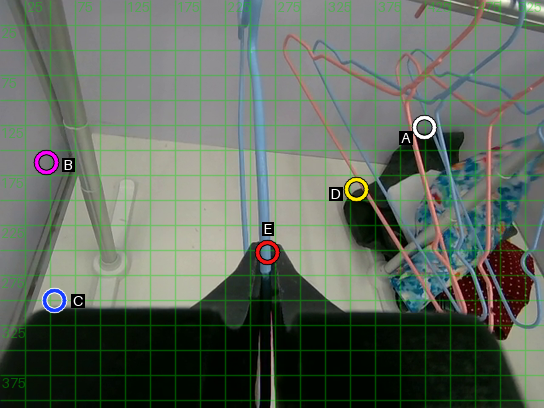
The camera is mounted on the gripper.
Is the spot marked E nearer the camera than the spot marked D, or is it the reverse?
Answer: The spot marked E
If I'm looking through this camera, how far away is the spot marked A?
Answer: 0.800 metres
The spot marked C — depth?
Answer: 0.546 metres
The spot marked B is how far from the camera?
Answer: 0.637 metres
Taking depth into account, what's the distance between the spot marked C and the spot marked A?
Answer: 0.850 metres
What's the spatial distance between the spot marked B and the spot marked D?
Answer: 0.682 metres
